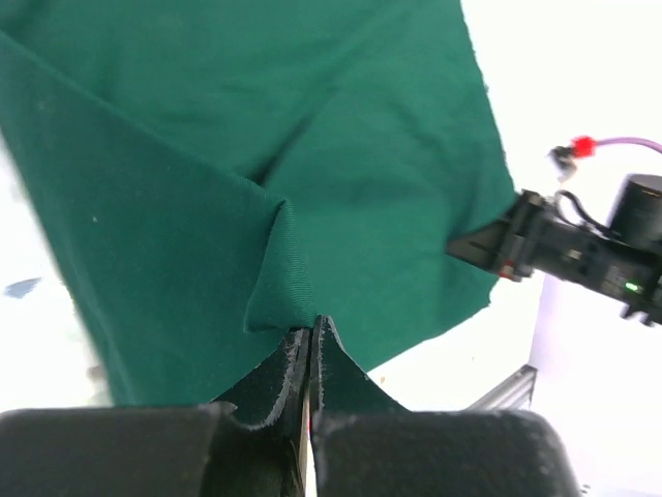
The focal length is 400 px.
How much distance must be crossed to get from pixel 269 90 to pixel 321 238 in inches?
4.90

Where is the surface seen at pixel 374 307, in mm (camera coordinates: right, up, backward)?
(36, -54, -394)

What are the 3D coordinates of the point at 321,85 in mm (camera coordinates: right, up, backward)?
(-14, 136, -329)

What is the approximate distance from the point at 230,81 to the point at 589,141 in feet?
1.166

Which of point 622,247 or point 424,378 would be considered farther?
point 424,378

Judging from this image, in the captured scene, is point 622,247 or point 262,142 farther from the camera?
point 622,247

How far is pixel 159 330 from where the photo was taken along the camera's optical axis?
20.2cm

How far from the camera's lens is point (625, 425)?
0.736 metres

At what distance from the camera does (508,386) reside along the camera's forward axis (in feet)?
2.563

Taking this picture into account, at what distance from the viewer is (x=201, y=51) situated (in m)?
0.262

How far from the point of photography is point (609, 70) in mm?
659

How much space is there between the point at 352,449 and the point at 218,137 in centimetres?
28.4

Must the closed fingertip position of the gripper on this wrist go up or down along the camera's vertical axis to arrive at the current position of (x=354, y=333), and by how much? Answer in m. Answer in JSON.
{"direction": "down", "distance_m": 0.052}

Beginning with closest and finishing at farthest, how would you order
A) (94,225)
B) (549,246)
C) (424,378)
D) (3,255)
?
(94,225) < (3,255) < (549,246) < (424,378)

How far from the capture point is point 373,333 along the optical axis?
0.394 metres

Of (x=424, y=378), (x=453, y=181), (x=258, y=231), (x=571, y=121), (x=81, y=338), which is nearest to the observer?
(x=258, y=231)

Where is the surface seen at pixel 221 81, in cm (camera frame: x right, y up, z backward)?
(-8.0, 11.7, -27.5)

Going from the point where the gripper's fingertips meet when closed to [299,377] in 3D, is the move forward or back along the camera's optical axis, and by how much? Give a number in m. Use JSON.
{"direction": "back", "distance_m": 0.057}

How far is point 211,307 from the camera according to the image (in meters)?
0.184

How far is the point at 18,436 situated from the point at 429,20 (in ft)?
1.488

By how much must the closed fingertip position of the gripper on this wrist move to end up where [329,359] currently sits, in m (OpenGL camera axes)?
(0.006, -0.002, 0.050)

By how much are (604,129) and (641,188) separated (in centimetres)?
40.3

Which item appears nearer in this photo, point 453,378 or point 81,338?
point 81,338

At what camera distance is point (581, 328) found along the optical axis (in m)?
0.757

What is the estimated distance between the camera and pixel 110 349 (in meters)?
0.239

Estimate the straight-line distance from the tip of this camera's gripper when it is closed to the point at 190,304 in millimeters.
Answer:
74

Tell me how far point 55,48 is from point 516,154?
55.2cm
